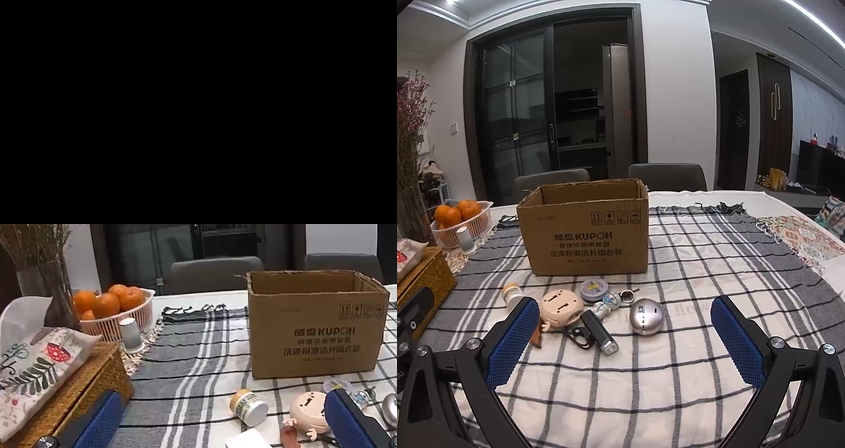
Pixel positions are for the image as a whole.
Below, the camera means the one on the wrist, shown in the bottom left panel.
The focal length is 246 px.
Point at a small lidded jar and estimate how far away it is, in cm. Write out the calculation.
Pixel: (250, 405)
Endpoints: (239, 418), (258, 397)
Span in pixels = √((258 − 239)² + (418 − 397)²) = 28 px
Actual span ≈ 3.7 cm
Depth = focal length × actual span ÷ span in pixels = 246 × 3.7 ÷ 28 = 32.5 cm
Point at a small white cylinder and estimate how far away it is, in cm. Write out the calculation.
Pixel: (128, 335)
Endpoints: (126, 318), (135, 353)
Span in pixels = √((135 − 126)² + (353 − 318)²) = 36 px
Actual span ≈ 8.0 cm
Depth = focal length × actual span ÷ span in pixels = 246 × 8.0 ÷ 36 = 54.7 cm
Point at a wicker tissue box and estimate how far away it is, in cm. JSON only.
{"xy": [67, 389], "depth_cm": 26.4}
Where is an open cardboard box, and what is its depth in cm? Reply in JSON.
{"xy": [318, 325], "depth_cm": 35.2}
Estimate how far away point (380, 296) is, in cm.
32.1
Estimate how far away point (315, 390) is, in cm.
36.5
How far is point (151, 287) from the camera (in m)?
1.877
